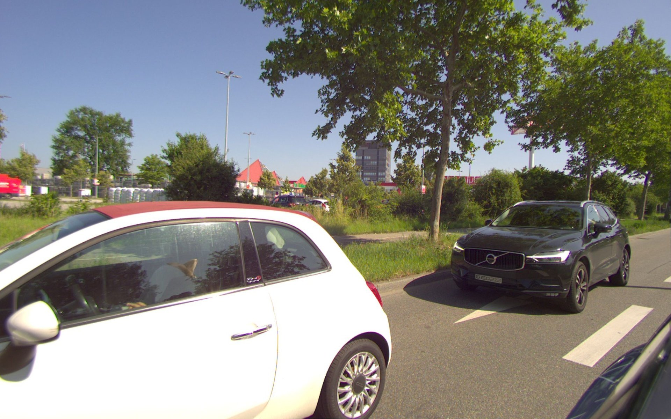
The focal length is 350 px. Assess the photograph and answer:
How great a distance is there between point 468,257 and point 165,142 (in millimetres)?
33357

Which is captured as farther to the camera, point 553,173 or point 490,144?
point 553,173

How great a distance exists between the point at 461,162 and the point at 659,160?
2277cm

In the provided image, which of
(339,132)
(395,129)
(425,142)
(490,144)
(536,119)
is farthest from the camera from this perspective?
(536,119)

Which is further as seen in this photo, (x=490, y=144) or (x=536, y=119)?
(x=536, y=119)

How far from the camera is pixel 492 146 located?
12203mm

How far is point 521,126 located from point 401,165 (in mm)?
13685

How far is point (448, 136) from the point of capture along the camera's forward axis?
10006 millimetres

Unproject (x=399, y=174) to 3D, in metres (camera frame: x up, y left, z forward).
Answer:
(2.87, -6.58, 33.41)

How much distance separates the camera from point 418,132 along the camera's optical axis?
13491 mm

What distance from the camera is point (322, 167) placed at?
4821 cm

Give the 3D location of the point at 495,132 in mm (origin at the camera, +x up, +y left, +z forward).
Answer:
(2570, -6003, 12692)

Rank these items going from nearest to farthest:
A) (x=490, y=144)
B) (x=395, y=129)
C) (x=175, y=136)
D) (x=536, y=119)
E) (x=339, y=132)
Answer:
(x=395, y=129) → (x=339, y=132) → (x=490, y=144) → (x=536, y=119) → (x=175, y=136)

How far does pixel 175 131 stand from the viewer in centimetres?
3333

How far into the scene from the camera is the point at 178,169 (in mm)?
13906

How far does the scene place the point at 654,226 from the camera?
22.3 meters

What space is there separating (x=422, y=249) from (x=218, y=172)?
8.70 meters

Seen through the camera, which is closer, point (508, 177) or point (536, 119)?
point (536, 119)

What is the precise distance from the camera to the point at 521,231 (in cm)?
559

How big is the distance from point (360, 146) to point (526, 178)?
27801mm

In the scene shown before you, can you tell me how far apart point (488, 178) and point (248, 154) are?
144 ft

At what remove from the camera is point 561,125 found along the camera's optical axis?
20.0 metres

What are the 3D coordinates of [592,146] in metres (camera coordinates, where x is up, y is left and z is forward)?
(3.16, -14.58, 19.38)
